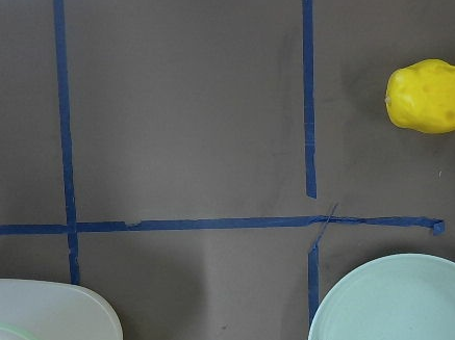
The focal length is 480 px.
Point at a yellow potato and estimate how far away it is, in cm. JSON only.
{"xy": [437, 97], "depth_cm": 41.9}
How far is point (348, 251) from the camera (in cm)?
48.9
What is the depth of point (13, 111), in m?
0.48
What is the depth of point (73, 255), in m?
0.49
